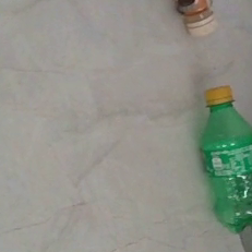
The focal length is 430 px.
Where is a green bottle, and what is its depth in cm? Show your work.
Location: (234, 165)
Edge pixels: (217, 88), (247, 226)
Size in pixels = √((247 − 217)² + (226 − 88)²) = 141 px
Physical size ≈ 15.4 cm
Distance = focal length × physical size / size in pixels = 430 × 15.4 / 141 = 47.0 cm
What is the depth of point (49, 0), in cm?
35.8
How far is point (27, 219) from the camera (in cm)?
32.3
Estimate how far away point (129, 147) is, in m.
0.408
